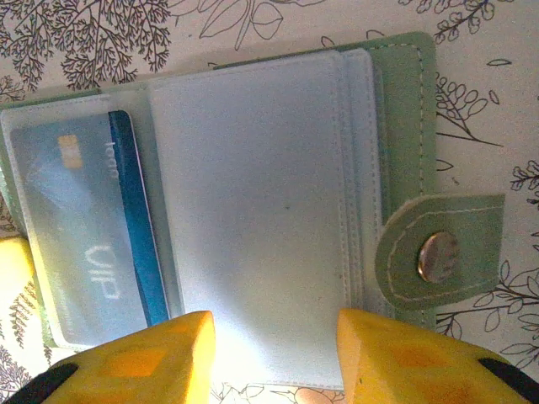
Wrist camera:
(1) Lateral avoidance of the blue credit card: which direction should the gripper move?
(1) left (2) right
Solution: 2
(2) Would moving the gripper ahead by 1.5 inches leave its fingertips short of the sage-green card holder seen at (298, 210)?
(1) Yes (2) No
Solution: 2
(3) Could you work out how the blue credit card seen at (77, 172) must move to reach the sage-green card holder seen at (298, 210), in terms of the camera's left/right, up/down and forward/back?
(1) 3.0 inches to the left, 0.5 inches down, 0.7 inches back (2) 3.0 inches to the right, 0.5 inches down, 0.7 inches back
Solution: 2
